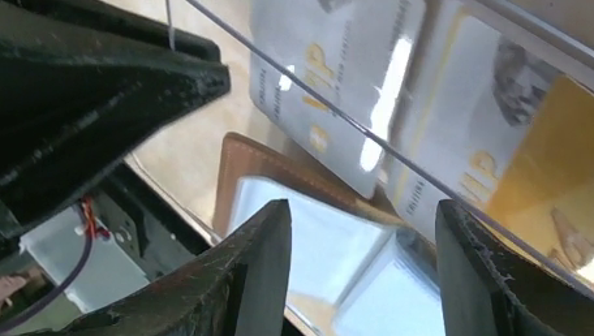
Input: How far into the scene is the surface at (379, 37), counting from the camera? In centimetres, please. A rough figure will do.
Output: Approximately 16 cm
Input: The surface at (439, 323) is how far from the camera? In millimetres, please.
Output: Approximately 218 mm
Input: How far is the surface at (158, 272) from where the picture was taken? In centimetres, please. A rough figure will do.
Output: Approximately 51 cm
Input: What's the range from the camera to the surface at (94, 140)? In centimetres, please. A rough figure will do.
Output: Approximately 17 cm
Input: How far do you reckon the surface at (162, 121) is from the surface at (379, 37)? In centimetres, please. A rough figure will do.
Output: Approximately 8 cm
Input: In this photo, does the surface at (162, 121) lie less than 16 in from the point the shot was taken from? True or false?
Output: True
